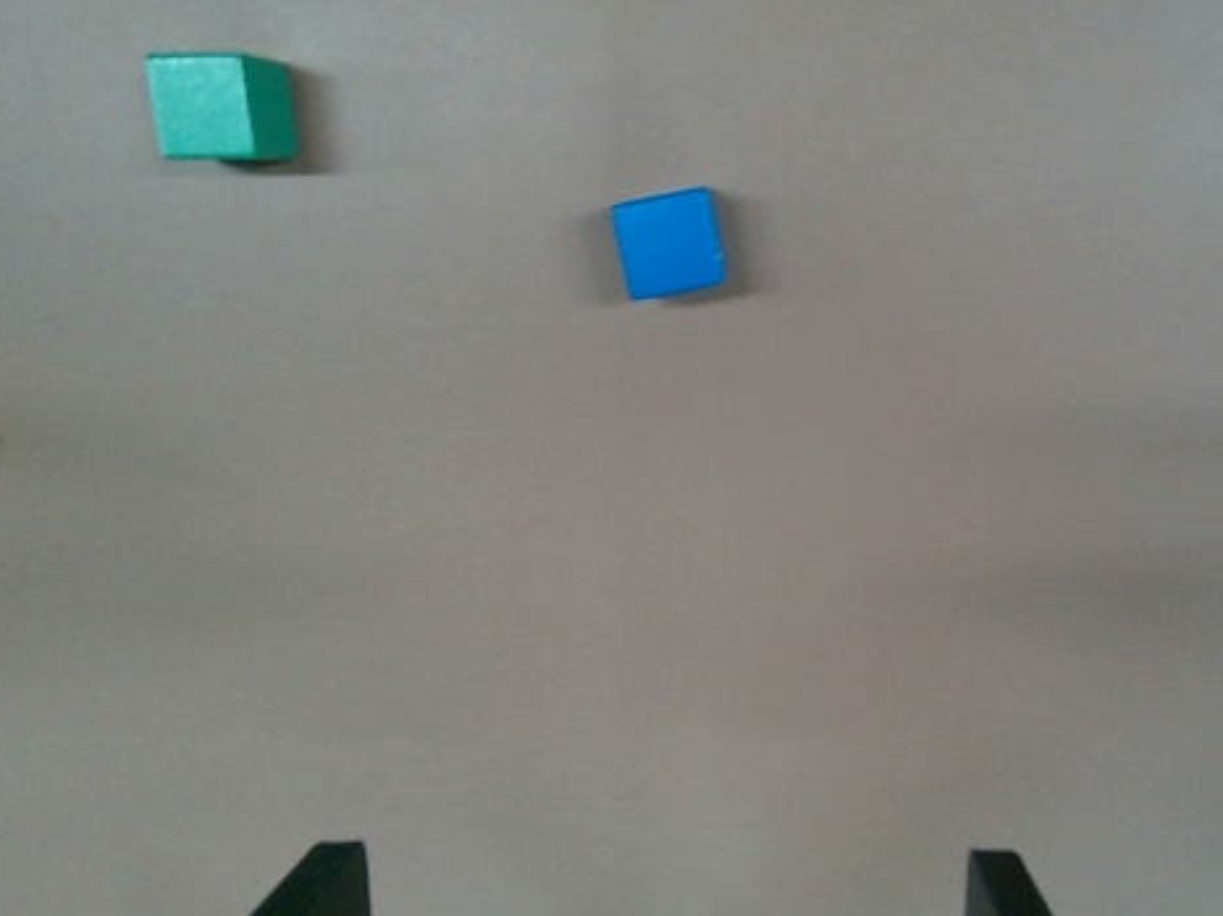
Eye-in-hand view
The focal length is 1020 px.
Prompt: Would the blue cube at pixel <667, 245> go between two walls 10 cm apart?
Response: Yep

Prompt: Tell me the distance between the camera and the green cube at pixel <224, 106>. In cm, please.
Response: In camera coordinates, the green cube at pixel <224, 106> has a depth of 49.8 cm.

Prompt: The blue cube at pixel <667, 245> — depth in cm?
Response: The range from the camera to the blue cube at pixel <667, 245> is 51.9 cm.

